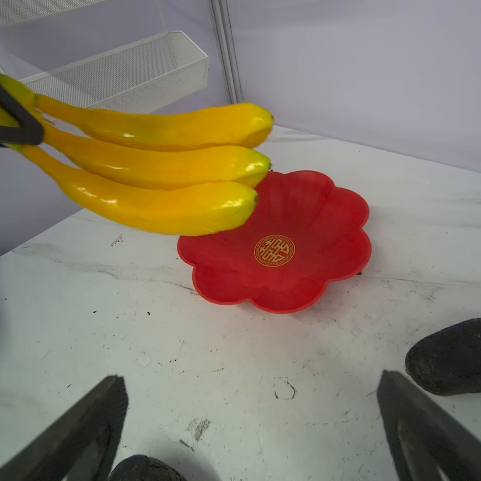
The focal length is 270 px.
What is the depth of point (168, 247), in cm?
44.8
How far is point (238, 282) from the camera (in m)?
0.361
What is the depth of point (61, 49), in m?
0.502
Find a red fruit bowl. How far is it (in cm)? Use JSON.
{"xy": [300, 246], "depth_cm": 39.0}
